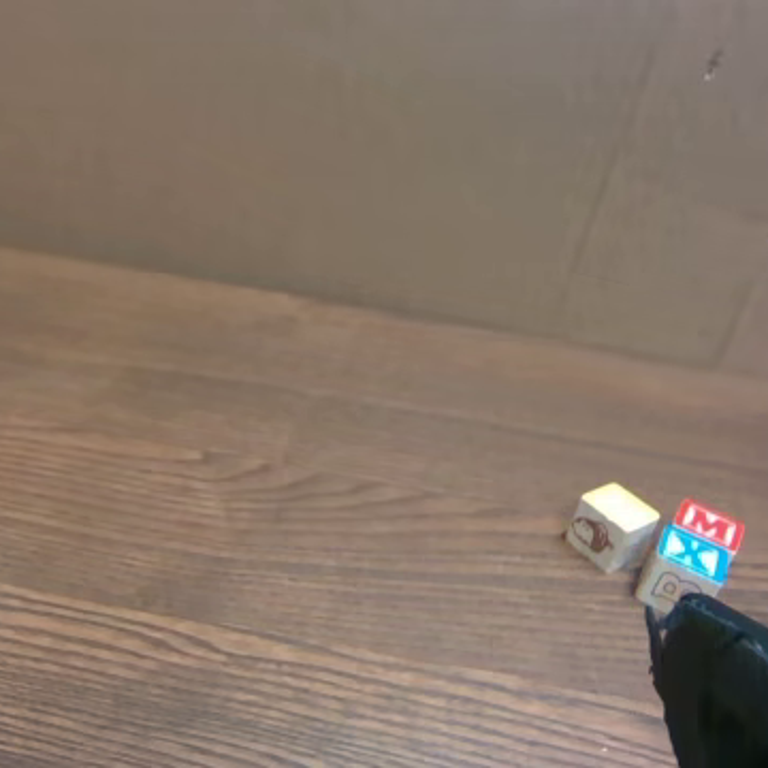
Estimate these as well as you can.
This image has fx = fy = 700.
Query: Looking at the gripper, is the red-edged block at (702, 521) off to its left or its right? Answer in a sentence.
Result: The side of the gripper that the red-edged block at (702, 521) is on is the right.
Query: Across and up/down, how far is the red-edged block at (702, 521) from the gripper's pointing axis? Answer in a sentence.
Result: In the end effector's frame, pointing the fingers straight at the red-edged block at (702, 521) calls for a shift of 21.2 centimeters right and 14.6 centimeters down.
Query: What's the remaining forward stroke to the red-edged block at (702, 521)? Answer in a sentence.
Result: To be level with the red-edged block at (702, 521), the gripper must still advance 21.6 centimeters.
